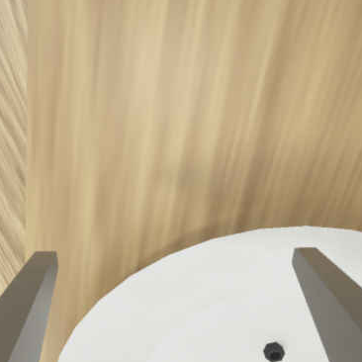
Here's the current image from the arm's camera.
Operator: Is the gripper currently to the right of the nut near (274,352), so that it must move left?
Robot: No.
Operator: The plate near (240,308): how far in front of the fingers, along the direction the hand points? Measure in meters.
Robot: Roughly 0.057 meters.
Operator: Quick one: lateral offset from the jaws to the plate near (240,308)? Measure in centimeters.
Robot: Right 4.0 centimeters.
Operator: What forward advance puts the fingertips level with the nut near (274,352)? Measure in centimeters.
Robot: Roughly 5.6 centimeters.
